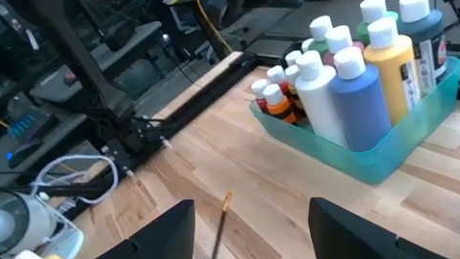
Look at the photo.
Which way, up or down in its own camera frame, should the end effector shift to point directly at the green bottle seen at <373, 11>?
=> Up, in its own frame.
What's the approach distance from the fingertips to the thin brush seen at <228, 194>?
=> That'd be 357 millimeters.
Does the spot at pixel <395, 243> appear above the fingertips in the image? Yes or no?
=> No.
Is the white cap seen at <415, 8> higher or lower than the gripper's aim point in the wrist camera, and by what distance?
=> Target offset 88 millimeters up.
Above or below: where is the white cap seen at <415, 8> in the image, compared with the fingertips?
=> In the image, the white cap seen at <415, 8> is above the fingertips.
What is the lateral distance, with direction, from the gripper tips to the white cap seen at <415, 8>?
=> Looks like 190 millimeters to the right.
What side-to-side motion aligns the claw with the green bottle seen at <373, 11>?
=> Best guess: 165 millimeters to the right.
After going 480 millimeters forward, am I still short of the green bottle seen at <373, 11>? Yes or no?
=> No
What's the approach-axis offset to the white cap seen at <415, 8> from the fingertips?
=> About 272 millimeters.
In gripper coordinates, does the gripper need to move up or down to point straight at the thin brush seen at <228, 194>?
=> The gripper should go down.
